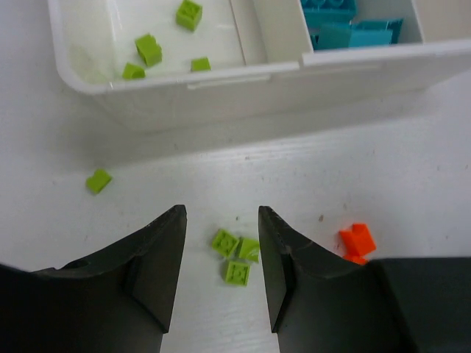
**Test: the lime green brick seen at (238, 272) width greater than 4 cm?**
Nope.

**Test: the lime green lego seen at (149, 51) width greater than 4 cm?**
Nope.

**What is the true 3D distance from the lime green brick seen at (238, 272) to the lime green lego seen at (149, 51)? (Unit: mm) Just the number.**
175

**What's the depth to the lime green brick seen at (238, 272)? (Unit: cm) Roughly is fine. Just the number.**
21

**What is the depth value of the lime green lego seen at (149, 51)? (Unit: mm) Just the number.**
212

